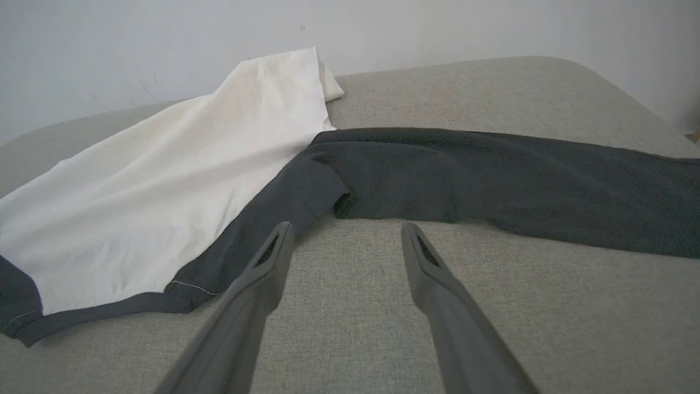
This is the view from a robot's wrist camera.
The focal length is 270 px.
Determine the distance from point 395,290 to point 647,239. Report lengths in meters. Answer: 0.178m
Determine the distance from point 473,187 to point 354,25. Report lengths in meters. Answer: 0.434m
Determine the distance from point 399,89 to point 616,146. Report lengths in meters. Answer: 0.231m
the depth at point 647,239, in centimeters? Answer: 17.5cm
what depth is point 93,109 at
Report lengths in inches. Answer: 25.7in
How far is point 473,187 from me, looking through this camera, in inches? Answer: 8.3in
